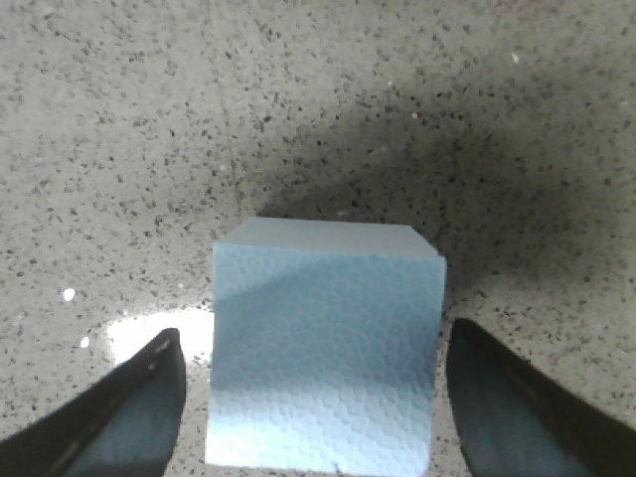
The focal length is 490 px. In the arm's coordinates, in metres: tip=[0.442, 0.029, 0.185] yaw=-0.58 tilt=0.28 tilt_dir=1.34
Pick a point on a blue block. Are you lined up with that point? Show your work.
Blue block: at (328, 307)
Spot straight below the gripper: (331, 343)
Error right in the picture ≈ 0.000 m
Error up in the picture ≈ 0.009 m
Picture right, in the arm's axes = (cos(yaw), sin(yaw)) = (cos(-0.58), sin(-0.58)) = (0.836, -0.548)
Picture up, in the arm's axes = (-sin(yaw), cos(yaw)) = (0.548, 0.836)
Move = error right * picture right + error up * picture up = 0.000 * (0.836, -0.548) + 0.009 * (0.548, 0.836) = (0.005, 0.008) m
New position = tip + move = (0.442, 0.029) + (0.005, 0.008) = (0.447, 0.037) m
Distance to move = sqrt(0.005^2 + 0.008^2) = 0.009 m
Lined up (within 0.02 m)? 0.009 < 0.02, so yes
